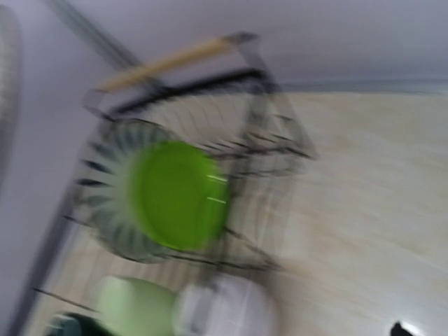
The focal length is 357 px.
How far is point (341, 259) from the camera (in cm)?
38.7
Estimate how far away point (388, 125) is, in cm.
44.4
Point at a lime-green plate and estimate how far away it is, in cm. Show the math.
Pixel: (175, 196)
Edge pixels: (177, 141), (177, 250)
Size in pixels = 250 - 141 = 109 px
Real size ~ 15.0 cm
Distance from the camera = focal length * real size / size in pixels = 357 * 15.0 / 109 = 49.1 cm
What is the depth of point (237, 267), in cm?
46.8
